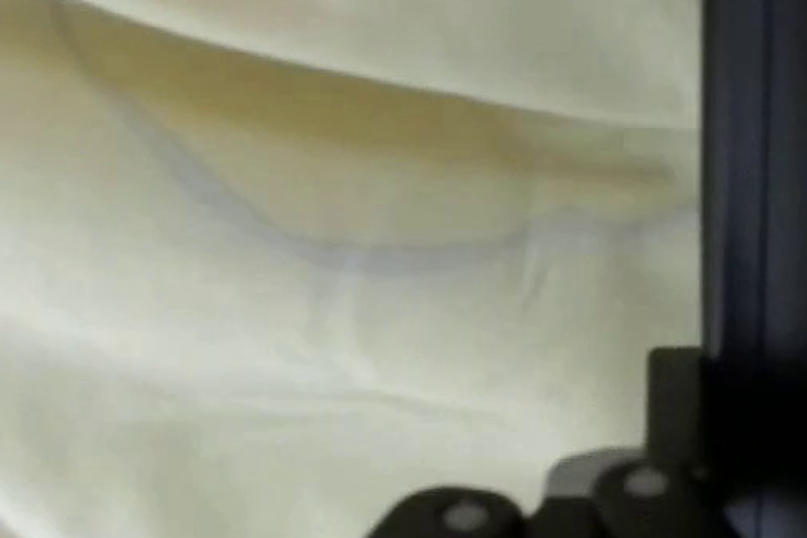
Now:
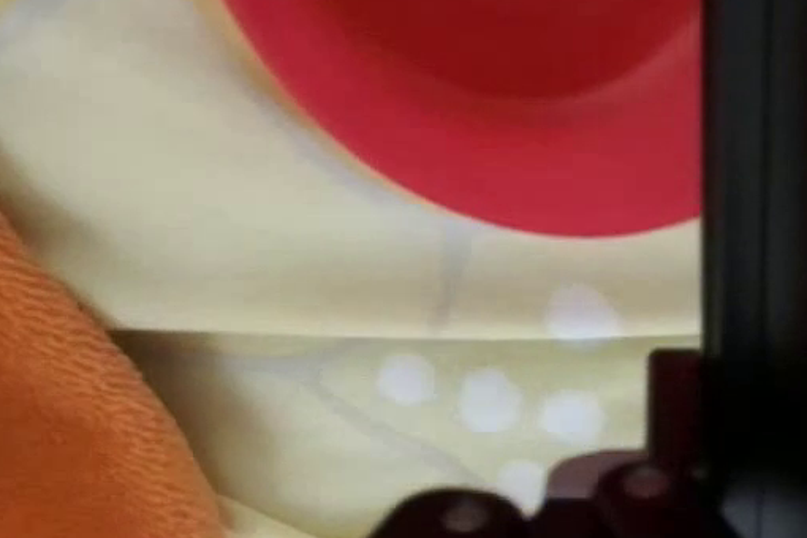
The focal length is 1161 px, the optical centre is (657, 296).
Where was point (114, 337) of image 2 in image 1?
out of view
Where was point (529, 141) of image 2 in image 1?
out of view
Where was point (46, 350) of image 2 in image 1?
out of view
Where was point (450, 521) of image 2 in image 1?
on the gripper
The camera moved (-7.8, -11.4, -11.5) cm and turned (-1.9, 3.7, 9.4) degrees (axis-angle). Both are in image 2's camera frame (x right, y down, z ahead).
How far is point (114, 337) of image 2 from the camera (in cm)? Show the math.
In image 1: out of view, so can't triangulate
Estimated depth ~ 23.8 cm
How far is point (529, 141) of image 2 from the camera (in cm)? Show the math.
In image 1: out of view, so can't triangulate
Estimated depth ~ 21.9 cm
